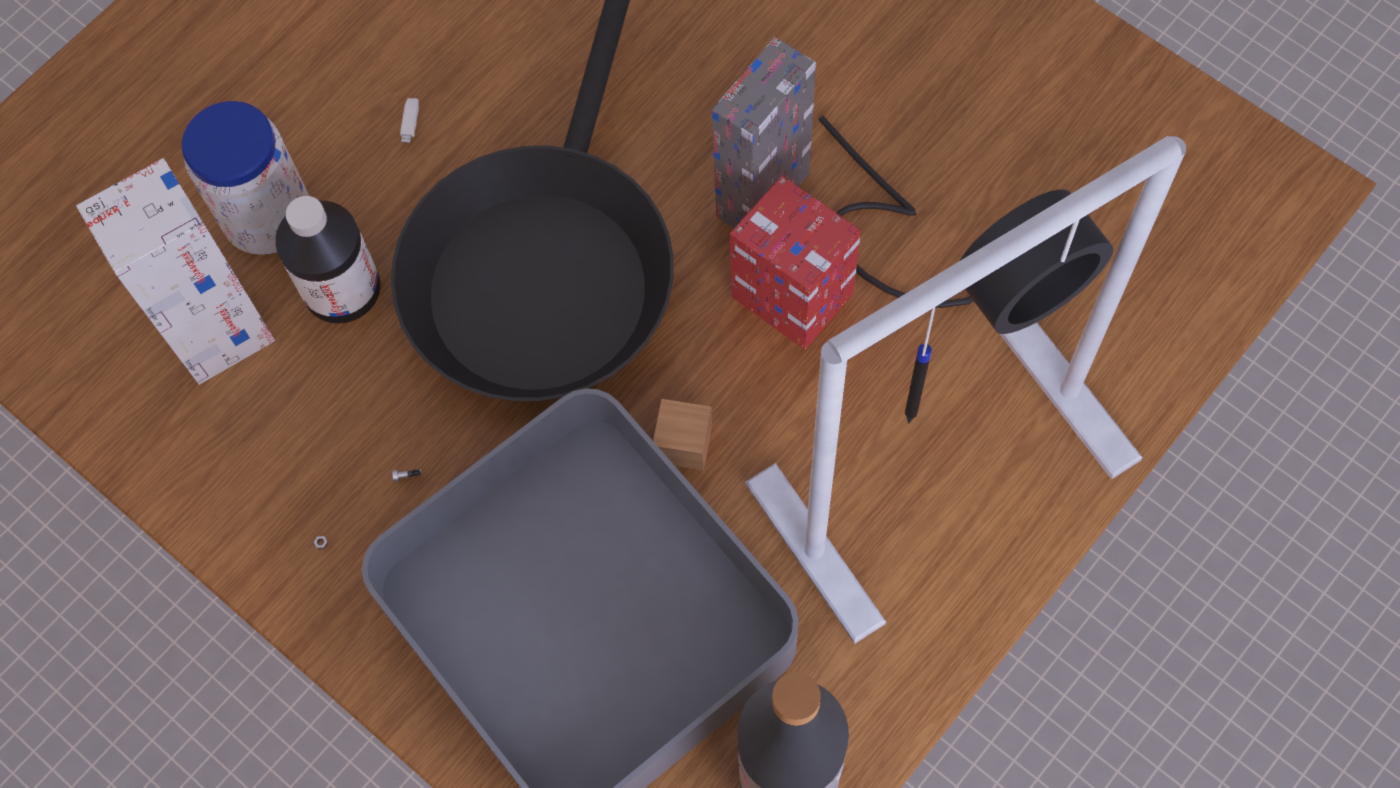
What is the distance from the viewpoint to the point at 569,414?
4.875 ft

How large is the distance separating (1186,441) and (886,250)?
100.8cm

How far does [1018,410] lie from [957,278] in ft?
1.451

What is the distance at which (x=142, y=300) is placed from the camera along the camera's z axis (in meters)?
1.390

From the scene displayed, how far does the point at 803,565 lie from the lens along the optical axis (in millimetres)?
1457

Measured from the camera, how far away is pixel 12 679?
7.726 ft

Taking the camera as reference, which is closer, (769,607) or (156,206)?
(156,206)

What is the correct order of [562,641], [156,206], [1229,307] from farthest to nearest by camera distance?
[1229,307] > [562,641] > [156,206]

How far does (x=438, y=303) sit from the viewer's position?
1561 millimetres

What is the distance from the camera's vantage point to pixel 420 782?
2.289 m

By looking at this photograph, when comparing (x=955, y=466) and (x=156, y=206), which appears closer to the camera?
(x=156, y=206)

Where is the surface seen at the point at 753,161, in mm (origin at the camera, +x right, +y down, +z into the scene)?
(43, -187, 1449)

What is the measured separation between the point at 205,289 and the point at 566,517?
341mm

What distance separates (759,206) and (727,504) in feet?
0.807

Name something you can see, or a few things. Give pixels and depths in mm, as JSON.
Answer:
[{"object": "bottle", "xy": [792, 736], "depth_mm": 1166}]

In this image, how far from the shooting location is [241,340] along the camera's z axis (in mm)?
1523

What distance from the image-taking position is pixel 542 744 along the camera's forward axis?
55.77 inches

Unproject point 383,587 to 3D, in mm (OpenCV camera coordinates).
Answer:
(-257, 157, 1468)
